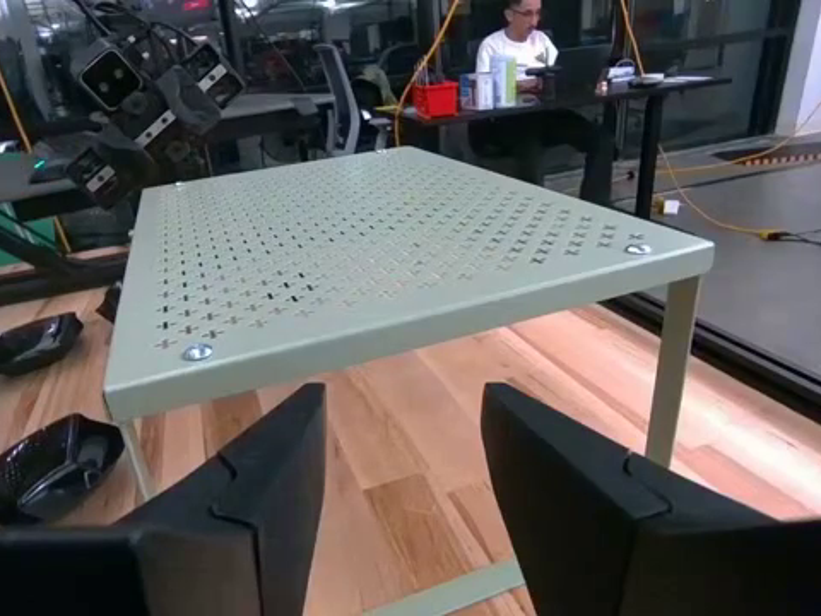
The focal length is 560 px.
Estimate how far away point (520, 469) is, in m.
0.085
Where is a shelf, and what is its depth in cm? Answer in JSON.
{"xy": [383, 240], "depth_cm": 26.3}
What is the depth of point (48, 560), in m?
0.035
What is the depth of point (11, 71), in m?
3.094
